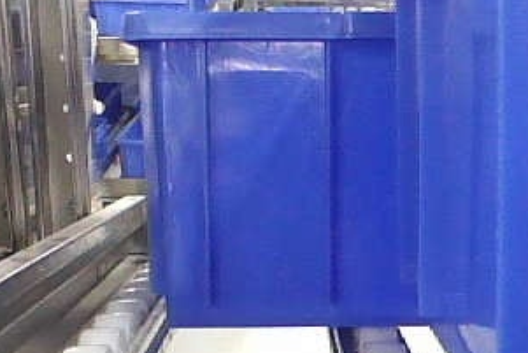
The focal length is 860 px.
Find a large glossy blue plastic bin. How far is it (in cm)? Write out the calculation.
Position in the image: (283, 158)
Opposite edges: (268, 12), (271, 323)
Span in pixels = sqrt((271 - 268)^2 + (323 - 12)^2) = 311 px
Real span: about 18.3 cm
Distance = focal length * real span / span in pixels = 860 * 18.3 / 311 = 50.6 cm
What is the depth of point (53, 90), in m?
0.866
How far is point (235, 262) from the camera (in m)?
0.515
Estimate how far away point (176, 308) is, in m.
0.526
